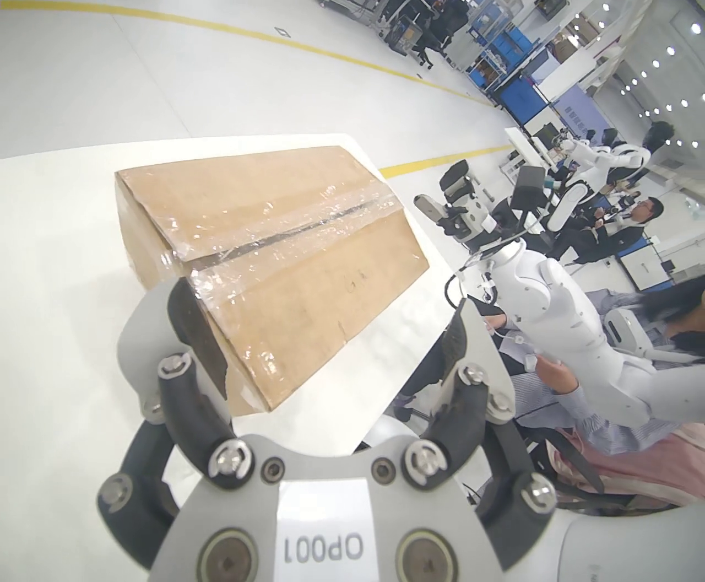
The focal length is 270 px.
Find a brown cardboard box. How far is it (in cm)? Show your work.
Position in the image: (292, 247)
Edge pixels: (212, 158), (342, 346)
Apparent span = sqrt((342 - 212)^2 + (346 - 158)^2) = 229 px
Physical span: about 23.2 cm
Depth = focal length * physical span / apparent span = 270 * 23.2 / 229 = 27.4 cm
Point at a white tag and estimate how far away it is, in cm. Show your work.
Position in the image: (324, 520)
Edge pixels: (277, 530), (373, 530)
Apparent span = 373 - 277 = 96 px
Physical span: about 1.9 cm
Depth = focal length * physical span / apparent span = 270 * 1.9 / 96 = 5.3 cm
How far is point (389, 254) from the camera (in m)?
0.343
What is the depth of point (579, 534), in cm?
29.7
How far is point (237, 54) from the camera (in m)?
1.755
